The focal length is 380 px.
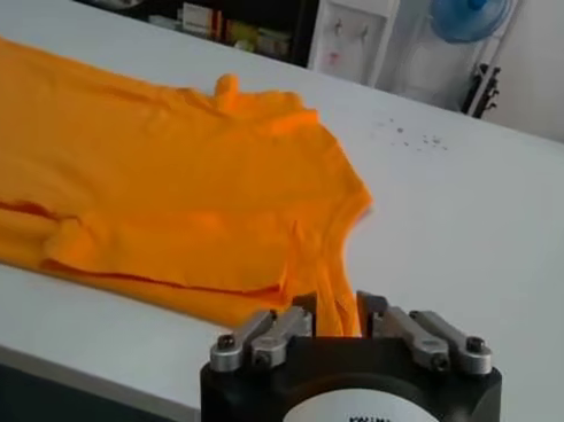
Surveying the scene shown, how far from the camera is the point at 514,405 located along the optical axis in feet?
0.757

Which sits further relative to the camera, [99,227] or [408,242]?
[408,242]

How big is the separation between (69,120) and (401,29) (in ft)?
5.435

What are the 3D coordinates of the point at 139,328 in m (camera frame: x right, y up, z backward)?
(-0.087, -0.073, -0.242)

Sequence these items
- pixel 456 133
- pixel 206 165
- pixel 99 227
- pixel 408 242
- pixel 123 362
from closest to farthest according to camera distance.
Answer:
pixel 123 362, pixel 99 227, pixel 408 242, pixel 206 165, pixel 456 133

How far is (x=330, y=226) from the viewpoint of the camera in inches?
13.42

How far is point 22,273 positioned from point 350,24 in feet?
4.876

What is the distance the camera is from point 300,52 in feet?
5.462

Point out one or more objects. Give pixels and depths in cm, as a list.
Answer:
- shirt (154, 172): 36.9 cm

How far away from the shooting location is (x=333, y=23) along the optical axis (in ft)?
4.801

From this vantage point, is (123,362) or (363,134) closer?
(123,362)

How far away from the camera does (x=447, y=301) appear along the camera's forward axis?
0.964ft

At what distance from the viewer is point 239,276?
282 millimetres

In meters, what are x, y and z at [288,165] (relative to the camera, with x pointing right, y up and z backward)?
(0.009, 0.049, -0.413)

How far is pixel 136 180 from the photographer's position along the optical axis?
1.163 ft

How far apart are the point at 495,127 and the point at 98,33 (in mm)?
682

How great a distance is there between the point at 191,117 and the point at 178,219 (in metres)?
0.183

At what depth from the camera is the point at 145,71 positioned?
0.550 m
